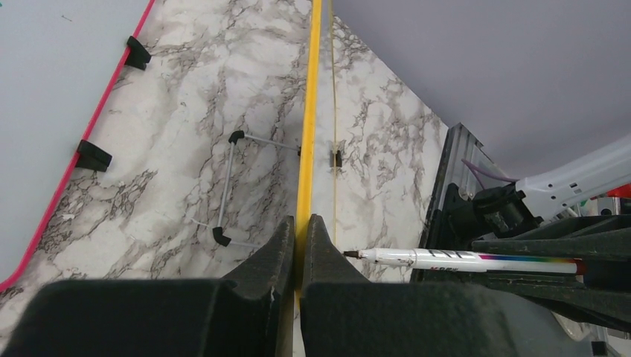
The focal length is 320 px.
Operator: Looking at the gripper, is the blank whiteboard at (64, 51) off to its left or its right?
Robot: left
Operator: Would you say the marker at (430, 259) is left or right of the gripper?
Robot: right
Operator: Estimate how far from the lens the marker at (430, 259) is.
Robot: 16.0cm
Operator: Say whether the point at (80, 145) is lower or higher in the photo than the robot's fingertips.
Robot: higher
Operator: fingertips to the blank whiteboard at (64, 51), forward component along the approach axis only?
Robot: 19.5cm
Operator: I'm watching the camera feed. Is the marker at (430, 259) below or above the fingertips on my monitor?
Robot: below
